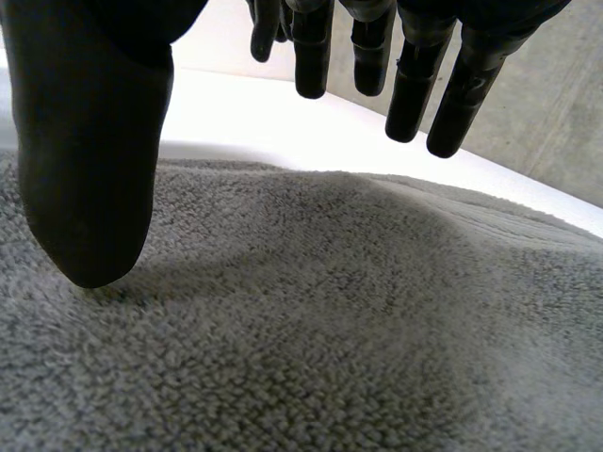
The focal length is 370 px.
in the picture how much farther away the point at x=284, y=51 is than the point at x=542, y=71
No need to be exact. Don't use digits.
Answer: Two hundred ninety-two millimetres
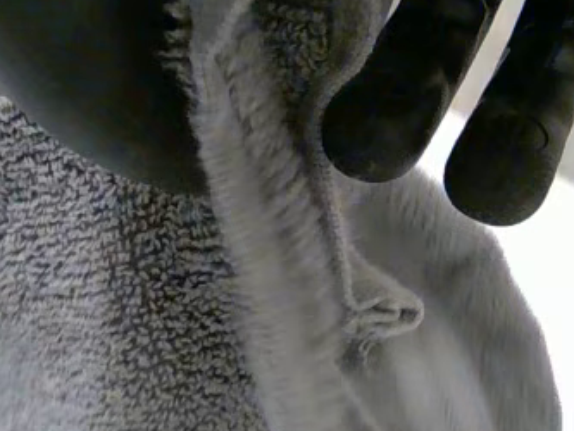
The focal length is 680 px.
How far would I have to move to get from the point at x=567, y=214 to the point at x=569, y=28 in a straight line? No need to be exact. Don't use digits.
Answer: Five hundred fifty-one millimetres
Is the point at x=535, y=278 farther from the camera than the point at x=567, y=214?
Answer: No
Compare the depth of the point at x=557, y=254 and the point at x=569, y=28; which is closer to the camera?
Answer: The point at x=569, y=28
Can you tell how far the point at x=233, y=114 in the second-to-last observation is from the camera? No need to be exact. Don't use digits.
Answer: Four hundred ninety millimetres
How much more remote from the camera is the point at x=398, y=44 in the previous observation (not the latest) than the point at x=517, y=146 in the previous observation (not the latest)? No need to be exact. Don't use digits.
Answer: One hundred twenty-seven millimetres
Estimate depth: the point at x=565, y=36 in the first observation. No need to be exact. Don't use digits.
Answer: Five hundred thirty-seven millimetres
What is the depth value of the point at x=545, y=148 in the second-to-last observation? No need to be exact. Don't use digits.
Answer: Five hundred seventy-seven millimetres
